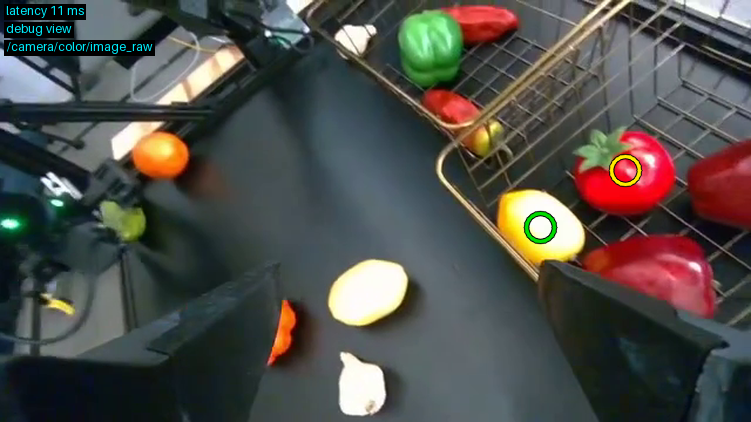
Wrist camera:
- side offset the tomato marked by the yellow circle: 177 mm right
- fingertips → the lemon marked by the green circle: 228 mm
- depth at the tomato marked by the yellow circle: 295 mm
